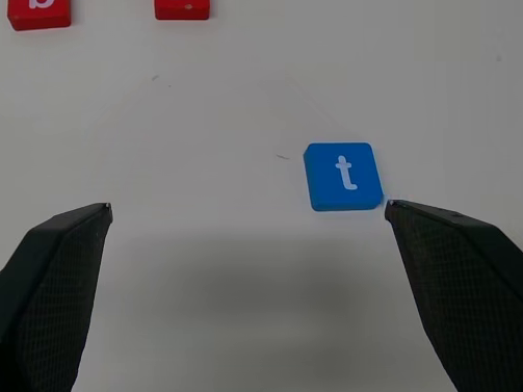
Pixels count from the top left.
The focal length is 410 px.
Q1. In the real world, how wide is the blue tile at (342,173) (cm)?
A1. The width across the blue tile at (342,173) works out to 3.2 cm.

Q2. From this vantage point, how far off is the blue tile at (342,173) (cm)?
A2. In camera coordinates, the blue tile at (342,173) has a depth of 18.7 cm.

